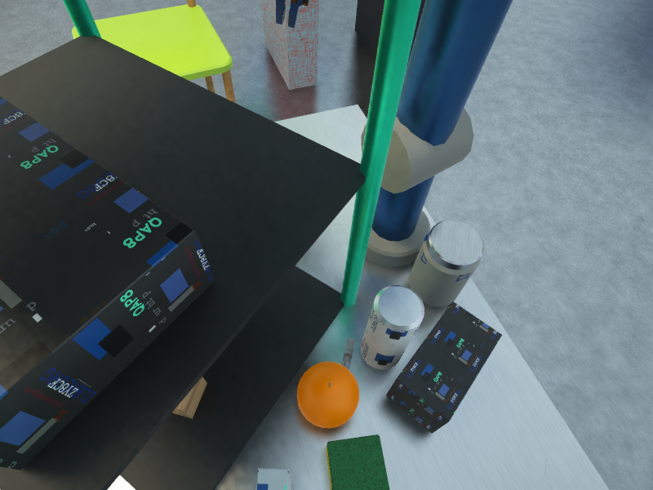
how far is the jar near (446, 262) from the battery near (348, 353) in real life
16.7 centimeters

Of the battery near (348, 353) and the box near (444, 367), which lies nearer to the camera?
the box

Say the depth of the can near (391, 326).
40.5 centimeters

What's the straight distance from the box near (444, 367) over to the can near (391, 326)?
9.3 centimeters

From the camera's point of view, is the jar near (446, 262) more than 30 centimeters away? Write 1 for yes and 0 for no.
1

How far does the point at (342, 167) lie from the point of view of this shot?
35.5 centimeters

